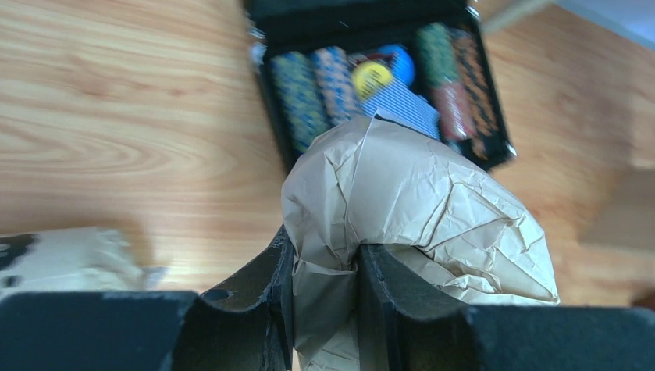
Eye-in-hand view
The estimated depth of the surface at <432, 122> from the camera is 40.9 centimeters.
Looking through the camera, the surface at <466, 24> is about 42.4 centimeters away.
The distance between the camera and the surface at <310, 135> comes out to 33.2 centimeters.
The distance between the camera and the surface at <226, 48> comes out to 34.8 centimeters.
Along the camera's viewing axis, the surface at <617, 259> is 58.5 centimeters out.
